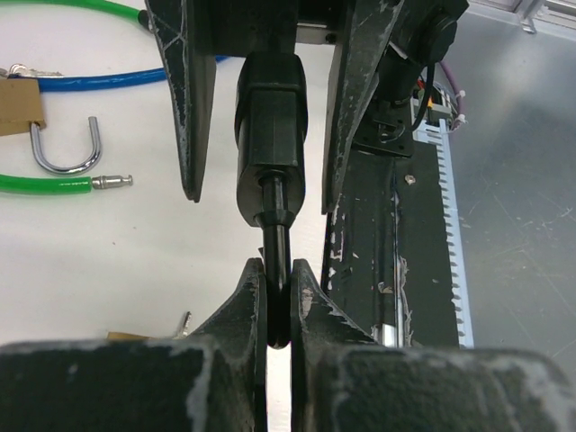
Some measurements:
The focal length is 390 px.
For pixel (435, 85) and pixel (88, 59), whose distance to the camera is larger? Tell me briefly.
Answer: My answer is pixel (435, 85).
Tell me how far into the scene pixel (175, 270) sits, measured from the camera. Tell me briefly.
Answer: It's roughly 310 mm from the lens.
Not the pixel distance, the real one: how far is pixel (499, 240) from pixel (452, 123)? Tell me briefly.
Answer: Looks like 159 mm.
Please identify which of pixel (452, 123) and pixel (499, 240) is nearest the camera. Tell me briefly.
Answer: Pixel (499, 240).
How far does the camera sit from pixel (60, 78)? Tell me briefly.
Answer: About 381 mm.
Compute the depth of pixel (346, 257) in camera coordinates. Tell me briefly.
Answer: Roughly 344 mm from the viewpoint.
